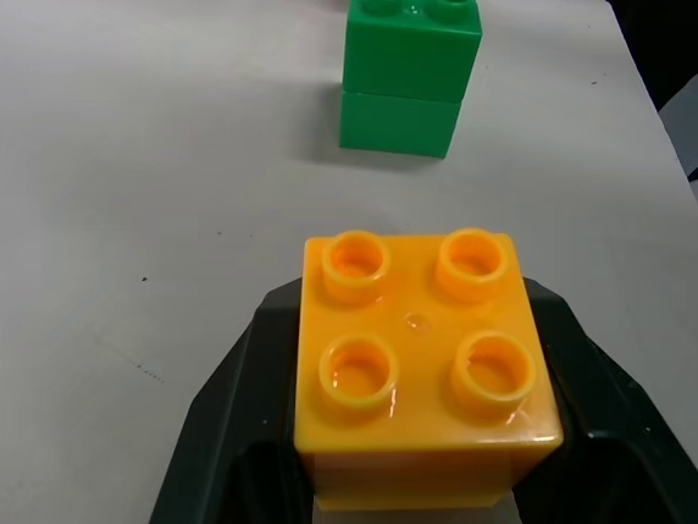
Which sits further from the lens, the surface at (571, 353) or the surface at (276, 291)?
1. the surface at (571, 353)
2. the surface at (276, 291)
2. the surface at (276, 291)
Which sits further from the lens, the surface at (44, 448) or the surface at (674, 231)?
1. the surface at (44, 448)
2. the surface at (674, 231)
2. the surface at (674, 231)
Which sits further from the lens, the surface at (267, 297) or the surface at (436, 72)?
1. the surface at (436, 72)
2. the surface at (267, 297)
1. the surface at (436, 72)
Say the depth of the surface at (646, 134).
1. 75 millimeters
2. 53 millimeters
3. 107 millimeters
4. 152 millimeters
4. 152 millimeters
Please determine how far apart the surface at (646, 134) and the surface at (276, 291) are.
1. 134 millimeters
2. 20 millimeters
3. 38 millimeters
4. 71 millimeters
1. 134 millimeters
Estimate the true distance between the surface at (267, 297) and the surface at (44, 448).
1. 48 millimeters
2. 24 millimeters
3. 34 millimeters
1. 48 millimeters
